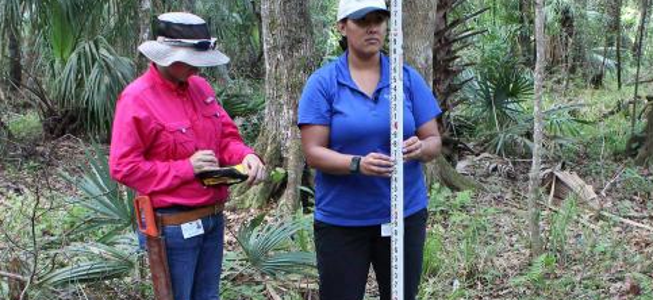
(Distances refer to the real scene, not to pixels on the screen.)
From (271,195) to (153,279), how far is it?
3610 millimetres

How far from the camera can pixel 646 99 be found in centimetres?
1171

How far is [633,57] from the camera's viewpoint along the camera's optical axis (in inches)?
756

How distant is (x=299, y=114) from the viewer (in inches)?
144

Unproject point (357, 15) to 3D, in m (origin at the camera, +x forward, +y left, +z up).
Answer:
(3.51, -0.13, 0.56)

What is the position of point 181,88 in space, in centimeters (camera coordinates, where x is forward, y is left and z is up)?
(367, 61, 26)

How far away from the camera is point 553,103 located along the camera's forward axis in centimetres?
1374

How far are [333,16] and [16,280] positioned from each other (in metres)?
12.8

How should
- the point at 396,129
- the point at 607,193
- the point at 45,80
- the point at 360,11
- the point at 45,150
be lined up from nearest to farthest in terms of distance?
the point at 396,129 → the point at 360,11 → the point at 607,193 → the point at 45,150 → the point at 45,80

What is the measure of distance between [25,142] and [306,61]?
4.51m

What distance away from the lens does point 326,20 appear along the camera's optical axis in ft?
53.3

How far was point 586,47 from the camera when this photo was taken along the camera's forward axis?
16.6 m

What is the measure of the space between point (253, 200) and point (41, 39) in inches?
200

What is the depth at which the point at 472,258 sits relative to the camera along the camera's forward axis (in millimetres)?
5862

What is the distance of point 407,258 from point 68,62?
760 centimetres

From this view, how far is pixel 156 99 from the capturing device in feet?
11.6

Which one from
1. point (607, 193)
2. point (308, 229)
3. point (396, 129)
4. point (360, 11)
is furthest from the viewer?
point (607, 193)

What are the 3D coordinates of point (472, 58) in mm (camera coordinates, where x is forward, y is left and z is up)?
(12497, -2173, 1359)

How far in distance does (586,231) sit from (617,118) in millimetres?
5920

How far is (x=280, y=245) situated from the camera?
556cm

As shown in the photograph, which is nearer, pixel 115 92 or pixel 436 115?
pixel 436 115

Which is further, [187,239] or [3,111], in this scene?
[3,111]

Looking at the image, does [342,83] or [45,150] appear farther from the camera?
[45,150]
